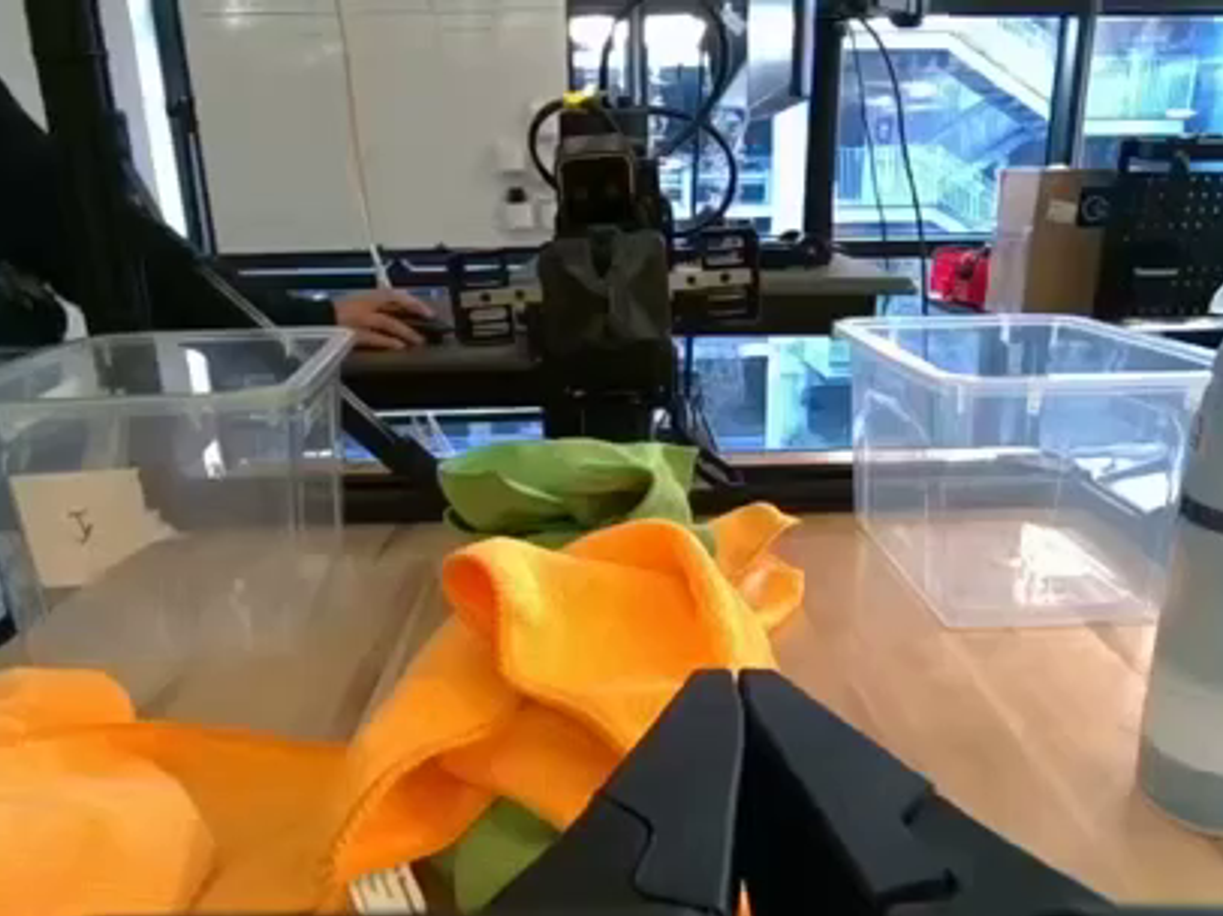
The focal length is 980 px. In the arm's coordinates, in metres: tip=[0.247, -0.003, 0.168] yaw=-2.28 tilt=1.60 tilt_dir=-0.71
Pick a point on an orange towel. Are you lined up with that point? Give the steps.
Orange towel: pixel (37, 812)
Going straight down, the gripper lands: below the picture
Offset right in the picture ≈ -0.203 m
Offset up in the picture ≈ 0.160 m
Picture right, in the arm's axes = (cos(yaw), sin(yaw)) = (cos(-2.28), sin(-2.28)) = (-0.651, -0.759)
Picture up, in the arm's axes = (-sin(yaw), cos(yaw)) = (0.759, -0.651)
Move = offset right × picture right + offset up × picture up = -0.203 × (-0.651, -0.759) + 0.160 × (0.759, -0.651) = (0.254, 0.050) m
Goal = tip + move = (0.247, -0.003) + (0.254, 0.050) = (0.501, 0.047) m
Length of the move = √(0.254² + 0.050²) = 0.259 m
Lined up (within 0.02 m)? 0.259 ≥ 0.02, so no
